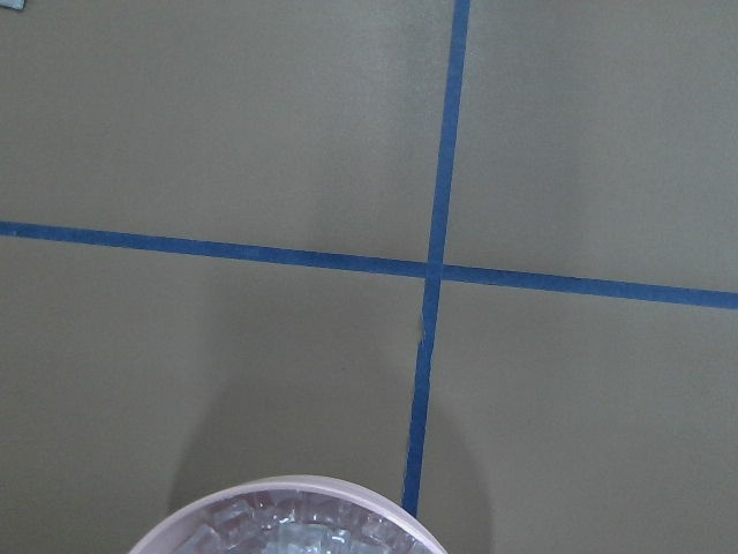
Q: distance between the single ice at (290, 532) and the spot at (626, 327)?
9.2 inches.
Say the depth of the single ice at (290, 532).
11.2 inches.
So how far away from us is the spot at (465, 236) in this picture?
13.5 inches.
